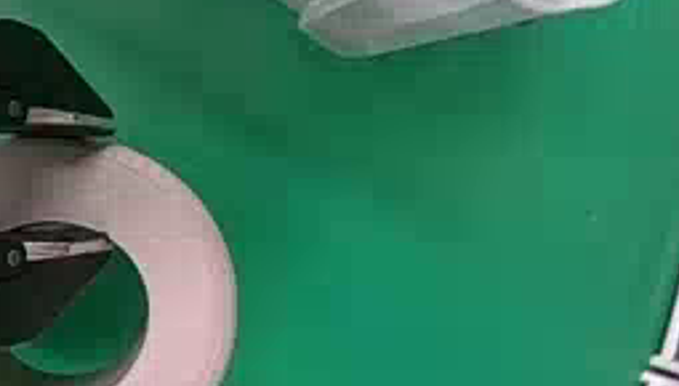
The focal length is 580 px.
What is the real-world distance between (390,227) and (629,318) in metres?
0.218

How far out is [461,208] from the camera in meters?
0.329

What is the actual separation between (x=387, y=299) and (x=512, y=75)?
0.154 metres

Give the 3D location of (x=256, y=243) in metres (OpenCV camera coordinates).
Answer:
(-0.038, 0.023, 0.270)

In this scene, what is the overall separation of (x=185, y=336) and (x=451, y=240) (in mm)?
195

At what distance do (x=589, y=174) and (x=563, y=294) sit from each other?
8.2 centimetres

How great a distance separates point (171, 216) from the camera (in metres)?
0.165

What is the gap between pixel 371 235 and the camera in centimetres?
30.0

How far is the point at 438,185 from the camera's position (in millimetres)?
320

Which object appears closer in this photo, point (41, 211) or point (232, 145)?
point (41, 211)

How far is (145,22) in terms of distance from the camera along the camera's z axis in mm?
242

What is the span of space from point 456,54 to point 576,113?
0.350 ft

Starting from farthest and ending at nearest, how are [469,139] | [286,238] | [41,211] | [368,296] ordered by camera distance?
[469,139]
[368,296]
[286,238]
[41,211]

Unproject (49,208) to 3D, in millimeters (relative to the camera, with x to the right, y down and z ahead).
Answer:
(-78, 4, 155)

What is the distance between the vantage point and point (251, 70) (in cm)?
26.6

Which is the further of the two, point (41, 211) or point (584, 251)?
point (584, 251)

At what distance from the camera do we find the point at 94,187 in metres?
0.158

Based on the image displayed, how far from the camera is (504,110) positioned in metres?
0.342

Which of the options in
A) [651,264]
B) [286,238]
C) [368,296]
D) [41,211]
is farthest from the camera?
[651,264]

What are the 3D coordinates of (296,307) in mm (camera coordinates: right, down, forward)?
(-21, 56, 281)

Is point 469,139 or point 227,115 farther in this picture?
point 469,139

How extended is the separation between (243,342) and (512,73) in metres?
0.219

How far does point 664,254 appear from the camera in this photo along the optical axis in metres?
0.425
